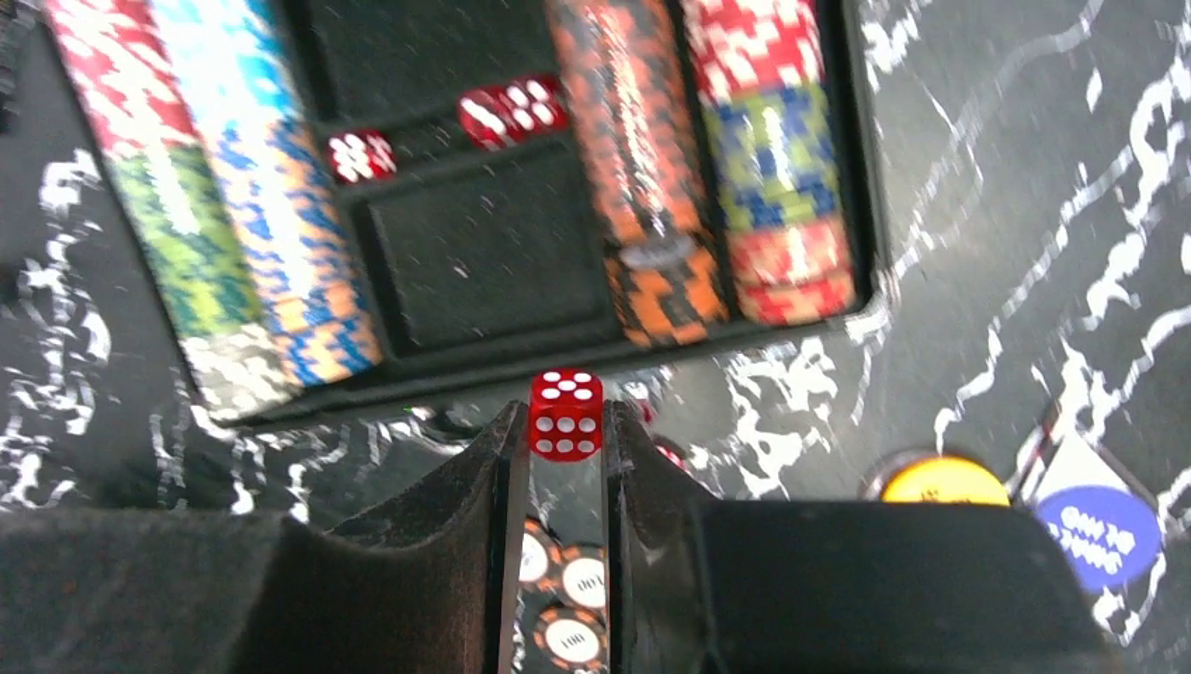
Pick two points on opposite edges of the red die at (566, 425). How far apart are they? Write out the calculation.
Actual size ≈ 2.4 cm
Endpoints: (566, 369), (566, 462)
Apparent size = 462 − 369 = 93 px
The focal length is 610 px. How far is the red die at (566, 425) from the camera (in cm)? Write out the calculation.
Depth = focal length × actual size / apparent size = 610 × 2.4 / 93 = 15.7 cm
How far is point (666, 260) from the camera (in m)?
0.21
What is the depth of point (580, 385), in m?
0.15
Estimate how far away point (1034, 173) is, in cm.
21.9
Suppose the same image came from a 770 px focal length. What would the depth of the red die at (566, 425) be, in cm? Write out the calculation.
Depth = focal length × actual size / apparent size = 770 × 2.4 / 93 = 19.9 cm
